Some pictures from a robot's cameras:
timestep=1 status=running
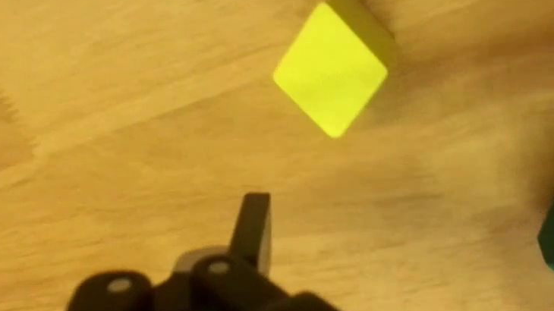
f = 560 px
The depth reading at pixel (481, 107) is 0.193 m.
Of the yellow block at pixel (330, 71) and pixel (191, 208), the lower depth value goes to the yellow block at pixel (330, 71).
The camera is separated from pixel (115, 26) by 0.214 m.
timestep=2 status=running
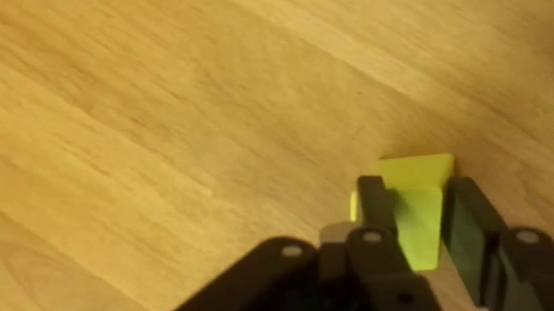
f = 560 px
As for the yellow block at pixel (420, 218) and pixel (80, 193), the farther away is pixel (80, 193).
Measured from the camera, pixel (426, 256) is 0.174 m away.
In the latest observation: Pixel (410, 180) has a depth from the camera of 0.172 m.
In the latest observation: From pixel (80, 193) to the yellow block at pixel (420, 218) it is 0.169 m.
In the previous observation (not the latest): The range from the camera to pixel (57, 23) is 0.220 m.
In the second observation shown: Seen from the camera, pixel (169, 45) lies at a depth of 0.226 m.
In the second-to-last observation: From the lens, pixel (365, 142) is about 0.210 m away.
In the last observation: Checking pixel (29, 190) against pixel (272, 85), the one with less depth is pixel (272, 85).
